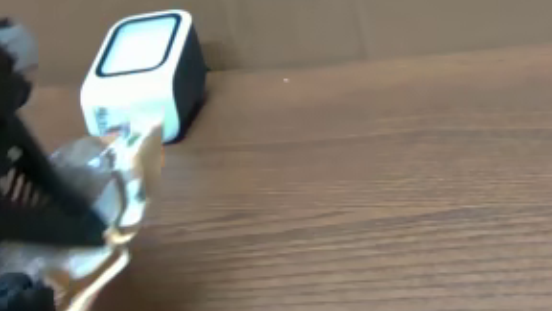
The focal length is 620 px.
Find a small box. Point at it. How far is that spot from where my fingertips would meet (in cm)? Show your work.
Where the fingertips would meet: pixel (368, 308), depth ≈ 9.5 cm
Small box: pixel (142, 89), depth ≈ 54.4 cm
Forward = object depth - fingertip depth = 54.4 - 9.5 = 44.9 cm
Right of the fingertips ≈ -19.9 cm
Down from the fingertips ≈ -2.7 cm
Distance = √(forward² + right² + down²) = √(44.9² + (-19.9)² + (-2.7)²) = 49.2 cm
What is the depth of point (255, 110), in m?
0.596
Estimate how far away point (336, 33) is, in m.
0.661
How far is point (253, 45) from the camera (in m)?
0.689
